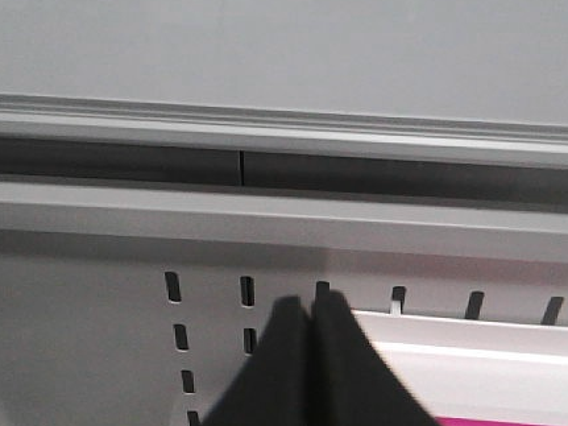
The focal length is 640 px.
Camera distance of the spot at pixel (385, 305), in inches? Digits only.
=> 14
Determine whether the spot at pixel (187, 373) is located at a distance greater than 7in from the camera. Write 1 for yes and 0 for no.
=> 1
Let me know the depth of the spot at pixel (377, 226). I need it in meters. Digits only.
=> 0.30
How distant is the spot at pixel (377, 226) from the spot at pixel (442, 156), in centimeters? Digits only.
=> 5
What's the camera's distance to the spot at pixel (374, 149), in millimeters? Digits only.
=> 268
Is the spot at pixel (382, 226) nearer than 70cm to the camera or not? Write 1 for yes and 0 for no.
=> 1
